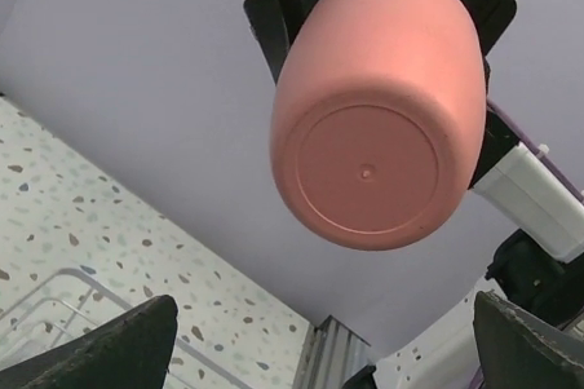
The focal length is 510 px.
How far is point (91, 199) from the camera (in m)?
0.76
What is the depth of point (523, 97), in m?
0.76
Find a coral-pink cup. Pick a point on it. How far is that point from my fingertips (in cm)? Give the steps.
Where the fingertips would meet: pixel (325, 298), depth: about 14.8 cm
Coral-pink cup: pixel (377, 126), depth: about 12.7 cm
Forward = object depth - fingertip depth = 12.7 - 14.8 = -2.1 cm
Right of the fingertips: about 1.4 cm
Down from the fingertips: about -4.7 cm
Straight-line distance = sqrt(forward^2 + right^2 + down^2) = sqrt((-2.1)^2 + 1.4^2 + (-4.7)^2) = 5.3 cm
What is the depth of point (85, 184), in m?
0.78
